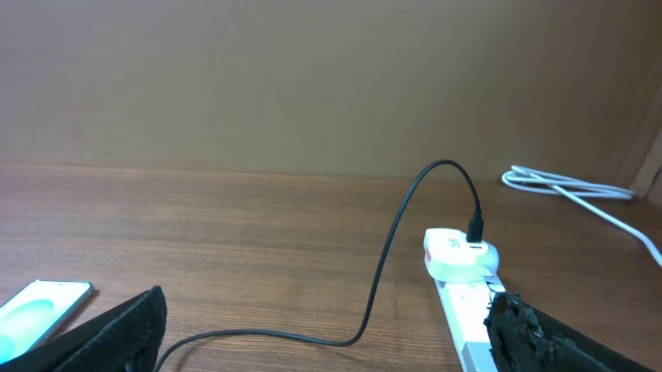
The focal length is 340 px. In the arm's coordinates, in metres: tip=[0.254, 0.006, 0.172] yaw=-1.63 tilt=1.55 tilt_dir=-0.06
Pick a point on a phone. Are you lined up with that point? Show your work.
Phone: at (35, 311)
Spot straight below the gripper: below the image
Gap right in the image ≈ -0.274 m
Gap up in the image ≈ 0.161 m
Image right, in the arm's axes = (cos(yaw), sin(yaw)) = (cos(-1.63), sin(-1.63)) = (-0.059, -0.998)
Image up, in the arm's axes = (-sin(yaw), cos(yaw)) = (0.998, -0.059)
Move = gap right × image right + gap up × image up = -0.274 × (-0.059, -0.998) + 0.161 × (0.998, -0.059) = (0.177, 0.264) m
Goal = tip + move = (0.254, 0.006) + (0.177, 0.264) = (0.431, 0.270) m
Length of the move = √(0.177² + 0.264²) = 0.318 m
Lined up (within 0.02 m)? 0.318 ≥ 0.02, so no
